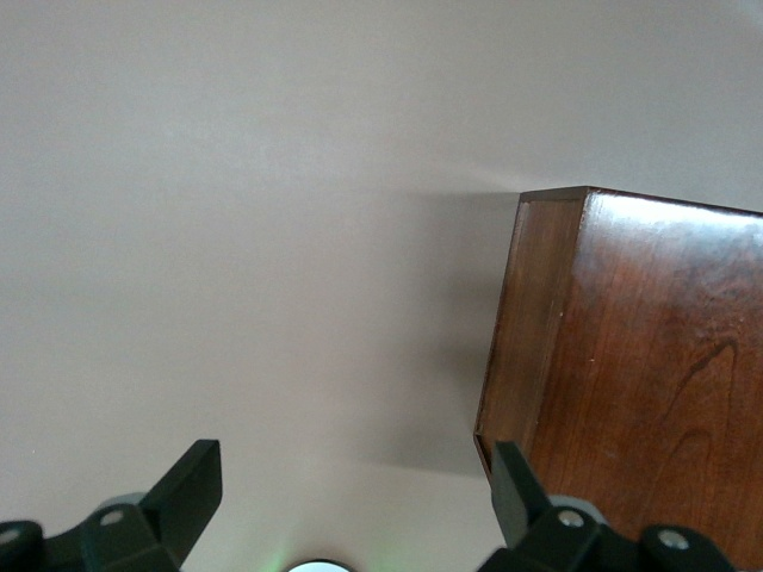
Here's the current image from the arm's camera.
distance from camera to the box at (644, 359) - 0.418 metres
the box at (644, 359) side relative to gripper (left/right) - right
